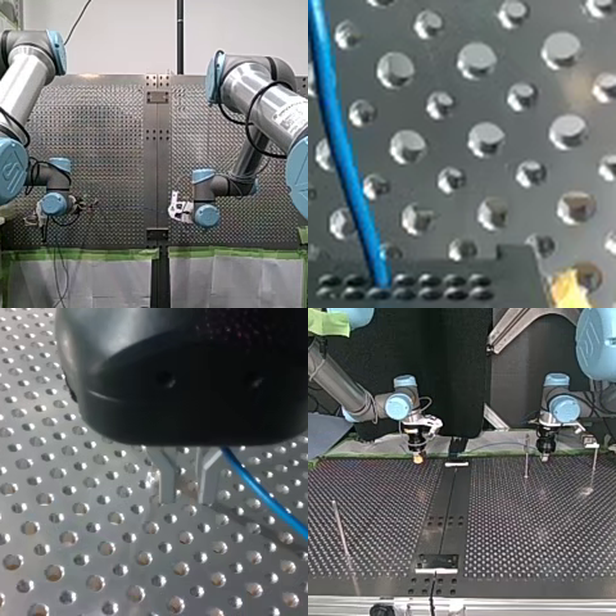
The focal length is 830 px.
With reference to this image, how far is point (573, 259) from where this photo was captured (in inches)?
8.52

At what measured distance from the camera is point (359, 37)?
20.5 cm

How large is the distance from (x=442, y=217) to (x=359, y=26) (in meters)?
0.053

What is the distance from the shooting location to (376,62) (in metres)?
0.204

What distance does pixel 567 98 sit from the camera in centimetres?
20.3

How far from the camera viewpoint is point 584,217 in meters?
0.214

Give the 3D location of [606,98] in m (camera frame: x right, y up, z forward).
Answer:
(0.034, 0.013, 0.202)

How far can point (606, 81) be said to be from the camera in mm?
203

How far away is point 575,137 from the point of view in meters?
0.207

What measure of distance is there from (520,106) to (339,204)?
0.054 m

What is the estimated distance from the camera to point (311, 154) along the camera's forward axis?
0.703 feet

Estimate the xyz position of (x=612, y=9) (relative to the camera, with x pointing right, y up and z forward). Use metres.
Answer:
(0.034, 0.033, 0.195)

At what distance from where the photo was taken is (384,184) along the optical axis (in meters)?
0.217

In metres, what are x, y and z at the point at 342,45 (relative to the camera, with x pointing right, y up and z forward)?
(-0.029, 0.027, 0.204)
